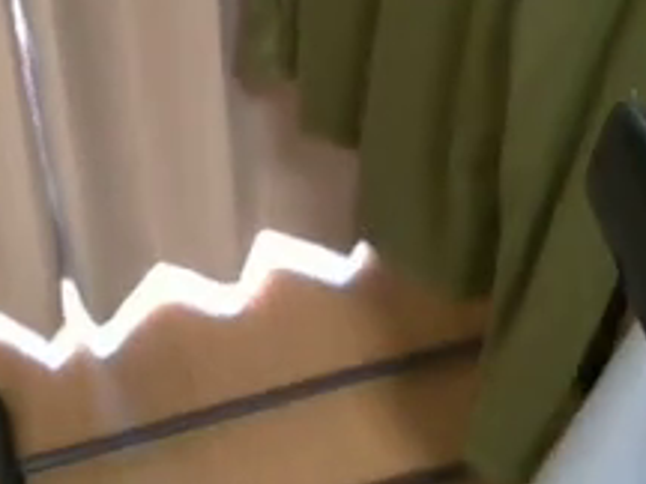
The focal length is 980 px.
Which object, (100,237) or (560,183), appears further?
(100,237)

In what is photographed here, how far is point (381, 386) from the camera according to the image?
126.9cm

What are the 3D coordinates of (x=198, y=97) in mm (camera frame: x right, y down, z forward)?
(-133, -154, 1015)

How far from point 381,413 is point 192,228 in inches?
13.27

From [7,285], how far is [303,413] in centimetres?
39.8

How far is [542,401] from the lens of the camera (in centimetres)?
75.7

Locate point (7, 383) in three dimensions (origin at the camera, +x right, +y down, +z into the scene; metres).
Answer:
(-0.388, 0.175, 1.162)

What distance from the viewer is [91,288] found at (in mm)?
1139

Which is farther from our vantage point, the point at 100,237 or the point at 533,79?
the point at 100,237

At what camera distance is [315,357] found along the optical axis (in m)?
1.261

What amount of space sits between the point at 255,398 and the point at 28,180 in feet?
1.323

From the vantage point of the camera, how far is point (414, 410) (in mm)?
1257

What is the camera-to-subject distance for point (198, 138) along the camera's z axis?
1057 mm

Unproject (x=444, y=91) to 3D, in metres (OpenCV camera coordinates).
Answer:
(0.082, -0.108, 0.703)

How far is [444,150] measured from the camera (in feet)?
2.414

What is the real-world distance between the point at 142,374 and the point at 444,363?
0.387 m

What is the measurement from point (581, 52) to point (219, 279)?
0.736m

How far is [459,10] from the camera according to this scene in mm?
658

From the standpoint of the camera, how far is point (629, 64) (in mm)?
565

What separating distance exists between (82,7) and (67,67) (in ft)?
0.214
